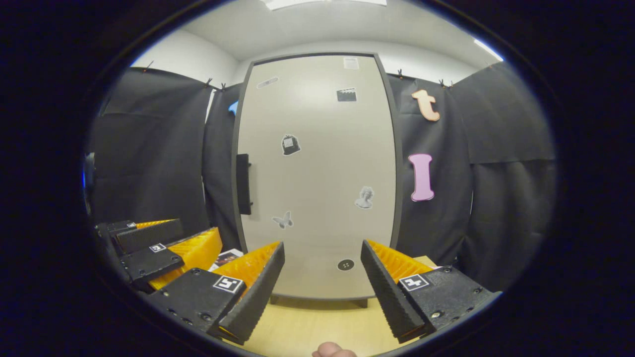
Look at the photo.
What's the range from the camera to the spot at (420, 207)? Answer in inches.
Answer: 34.0 inches from the camera.
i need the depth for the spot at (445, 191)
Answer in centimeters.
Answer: It's roughly 81.0 centimeters from the lens.
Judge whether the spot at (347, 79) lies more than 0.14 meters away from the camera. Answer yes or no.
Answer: Yes
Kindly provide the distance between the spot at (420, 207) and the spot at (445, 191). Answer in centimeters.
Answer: It comes to 22.5 centimeters.
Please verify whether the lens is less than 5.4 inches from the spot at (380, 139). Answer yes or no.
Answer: No
